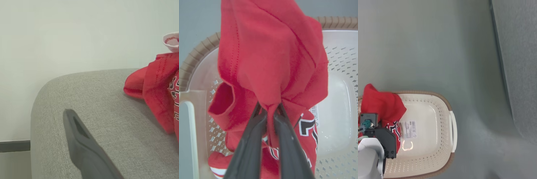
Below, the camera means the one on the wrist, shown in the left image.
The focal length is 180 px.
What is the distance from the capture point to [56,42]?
0.471m

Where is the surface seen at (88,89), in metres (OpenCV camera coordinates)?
(-0.004, -0.001, 0.364)

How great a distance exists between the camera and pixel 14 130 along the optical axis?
0.562 m

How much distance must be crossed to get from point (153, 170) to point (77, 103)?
159 millimetres

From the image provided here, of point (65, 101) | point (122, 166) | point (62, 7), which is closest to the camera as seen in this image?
point (122, 166)

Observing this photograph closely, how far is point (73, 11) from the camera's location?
1.477ft

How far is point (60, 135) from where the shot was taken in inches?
10.27

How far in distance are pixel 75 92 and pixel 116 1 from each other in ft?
0.827

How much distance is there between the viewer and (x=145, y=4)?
0.493 metres

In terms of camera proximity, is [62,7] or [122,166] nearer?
[122,166]

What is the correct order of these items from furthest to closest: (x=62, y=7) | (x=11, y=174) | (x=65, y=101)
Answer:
(x=11, y=174), (x=62, y=7), (x=65, y=101)

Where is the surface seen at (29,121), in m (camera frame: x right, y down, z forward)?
(-0.193, 0.102, 0.556)

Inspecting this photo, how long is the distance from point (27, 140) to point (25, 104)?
150 millimetres

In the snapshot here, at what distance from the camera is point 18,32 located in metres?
0.431

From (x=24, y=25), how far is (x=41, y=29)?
0.042m

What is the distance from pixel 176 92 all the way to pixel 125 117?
8.2cm

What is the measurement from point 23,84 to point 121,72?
0.859 feet

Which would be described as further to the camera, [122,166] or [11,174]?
[11,174]

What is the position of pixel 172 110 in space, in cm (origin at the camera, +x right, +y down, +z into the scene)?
(9.2, 2.5, 23.7)

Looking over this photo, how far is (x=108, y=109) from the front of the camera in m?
0.300

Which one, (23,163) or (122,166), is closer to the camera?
(122,166)

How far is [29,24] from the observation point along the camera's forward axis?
431 mm

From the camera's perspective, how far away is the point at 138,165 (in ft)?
0.676
